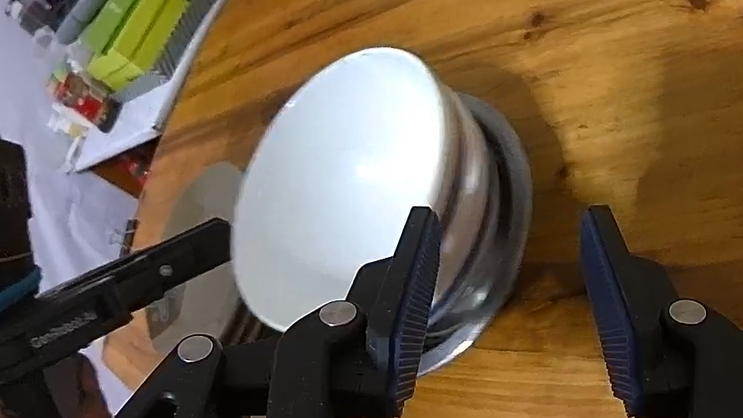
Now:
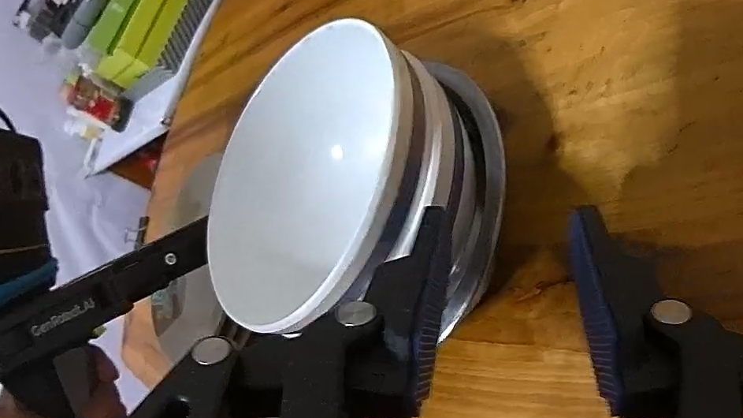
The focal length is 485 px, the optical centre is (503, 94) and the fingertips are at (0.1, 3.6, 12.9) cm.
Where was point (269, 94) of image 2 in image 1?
[299, 112]
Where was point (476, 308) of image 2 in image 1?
[493, 320]
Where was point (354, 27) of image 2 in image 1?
[394, 56]
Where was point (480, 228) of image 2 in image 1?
[505, 248]
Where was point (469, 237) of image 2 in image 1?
[499, 252]
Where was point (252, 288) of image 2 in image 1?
[277, 293]
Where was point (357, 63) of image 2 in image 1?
[395, 89]
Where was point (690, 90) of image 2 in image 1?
[692, 129]
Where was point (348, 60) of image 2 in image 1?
[386, 85]
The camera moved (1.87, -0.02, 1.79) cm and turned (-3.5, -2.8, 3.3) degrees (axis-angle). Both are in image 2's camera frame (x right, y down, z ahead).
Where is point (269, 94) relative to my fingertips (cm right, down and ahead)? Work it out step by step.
Match in image 1: (299, 112)
Lens distortion: too large to triangulate
Estimated depth ≈ 18.4 cm
Right of the camera ≈ -9.7 cm
Down from the camera ≈ 0.0 cm
Offset = (right, down, depth) - fingertips = (-9.7, 0.0, 18.4) - (0.1, 3.6, 12.9) = (-9.8, -3.6, 5.5) cm
Between the fingers? no
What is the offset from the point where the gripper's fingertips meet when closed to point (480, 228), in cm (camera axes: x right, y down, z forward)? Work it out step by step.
Match in image 1: (505, 248)
Lens distortion: small
With the camera's turn undone = (505, 248) rotated by (3.5, 2.8, -3.3) degrees = (536, 215)
Disparity in x = 536 - 480 = 56 px
Pixels from centre = 536 - 503 = 33 px
Depth = (focal length · move right - pixels from centre · move ahead) / disparity = (485 · 1.87 - 33 · 1.79) / 56 = (906.95 - 59.07) / 56 = 847.88 / 56 = 15.1 cm
Right of the camera = (x - centre x) · depth / focal length = (480 - 503) · 15.1 / 485 = -0.7 cm
Down from the camera = (y - centre y) · depth / focal length = (228 - 94) · 15.1 / 485 = 4.2 cm
Offset = (right, down, depth) - fingertips = (-0.7, 4.2, 15.1) - (0.1, 3.6, 12.9) = (-0.8, 0.6, 2.2) cm
Between the fingers? no
